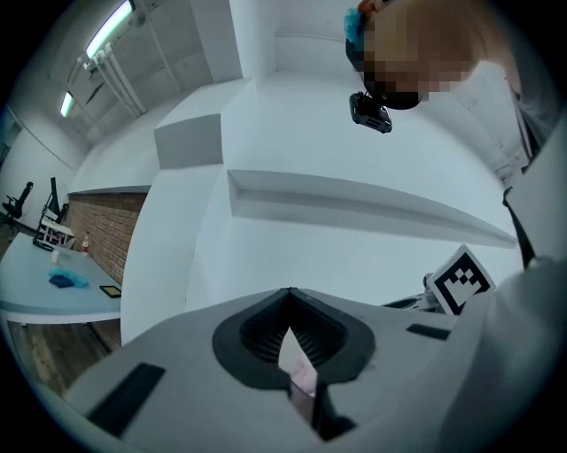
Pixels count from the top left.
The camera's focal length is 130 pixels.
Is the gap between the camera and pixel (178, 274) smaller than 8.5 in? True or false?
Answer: false
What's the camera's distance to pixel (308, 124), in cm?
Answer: 59.8
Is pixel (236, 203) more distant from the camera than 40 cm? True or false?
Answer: true
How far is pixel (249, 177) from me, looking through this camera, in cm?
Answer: 54.3
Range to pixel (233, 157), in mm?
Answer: 519
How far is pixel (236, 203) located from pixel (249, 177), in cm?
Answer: 15.0
